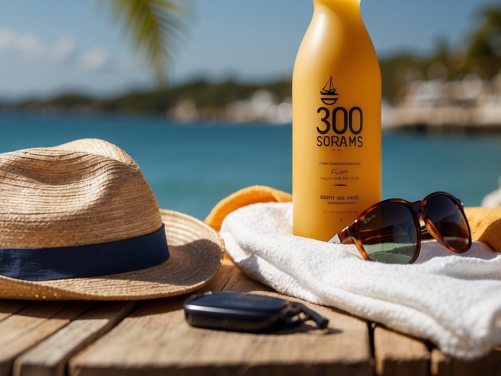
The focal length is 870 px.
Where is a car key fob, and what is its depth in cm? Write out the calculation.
Position in the image: (246, 312)
Endpoints: (184, 306), (328, 320)
Size in pixels = √((328 - 184)² + (320 - 306)²) = 145 px
Actual size ≈ 11.1 cm
Depth = focal length × actual size / size in pixels = 870 × 11.1 / 145 = 66.6 cm
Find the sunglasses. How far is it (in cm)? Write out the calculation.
Position in the image: (406, 229)
Endpoints: (329, 240), (466, 220)
Size in pixels = √((466 - 329)² + (240 - 220)²) = 138 px
Actual size ≈ 12.4 cm
Depth = focal length × actual size / size in pixels = 870 × 12.4 / 138 = 78.2 cm
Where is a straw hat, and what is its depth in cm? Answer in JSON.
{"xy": [58, 231], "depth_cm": 74.0}
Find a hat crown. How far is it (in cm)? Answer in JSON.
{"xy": [56, 197], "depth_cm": 76.7}
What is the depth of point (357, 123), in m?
0.79
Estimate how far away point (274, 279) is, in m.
0.77
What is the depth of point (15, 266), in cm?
74.2
